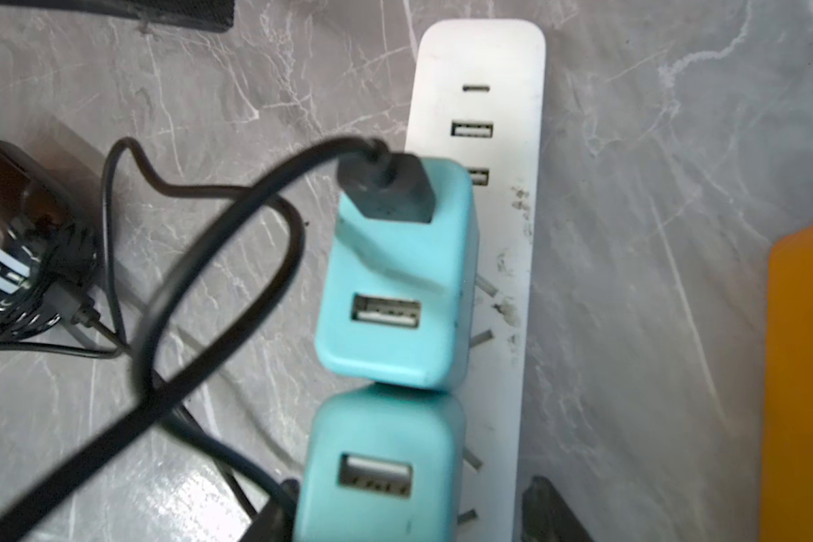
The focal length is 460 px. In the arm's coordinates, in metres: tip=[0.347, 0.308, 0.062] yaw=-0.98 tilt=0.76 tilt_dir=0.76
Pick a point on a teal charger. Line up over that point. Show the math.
Teal charger: at (383, 474)
Spot straight below the gripper: (419, 503)
Gap right in the image ≈ -0.003 m
Gap up in the image ≈ 0.008 m
Image right, in the arm's axes = (cos(yaw), sin(yaw)) = (cos(-0.98), sin(-0.98)) = (0.557, -0.830)
Image up, in the arm's axes = (-sin(yaw), cos(yaw)) = (0.830, 0.557)
Move = gap right × image right + gap up × image up = -0.003 × (0.557, -0.830) + 0.008 × (0.830, 0.557) = (0.005, 0.007) m
Goal = tip + move = (0.347, 0.308) + (0.005, 0.007) = (0.352, 0.315) m
Distance to move = √(0.005² + 0.007²) = 0.009 m
Already lined up (within 0.02 m)? 0.009 < 0.02, so yes
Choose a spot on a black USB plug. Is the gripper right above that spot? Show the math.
Black USB plug: at (387, 185)
Spot straight below the gripper: (419, 503)
Gap right in the image ≈ -0.001 m
Gap up in the image ≈ 0.052 m
Image right, in the arm's axes = (cos(yaw), sin(yaw)) = (cos(-0.98), sin(-0.98)) = (0.557, -0.830)
Image up, in the arm's axes = (-sin(yaw), cos(yaw)) = (0.830, 0.557)
Move = gap right × image right + gap up × image up = -0.001 × (0.557, -0.830) + 0.052 × (0.830, 0.557) = (0.043, 0.030) m
Goal = tip + move = (0.347, 0.308) + (0.043, 0.030) = (0.390, 0.338) m
Distance to move = √(0.043² + 0.030²) = 0.052 m
Lined up (within 0.02 m)? 0.052 ≥ 0.02, so no
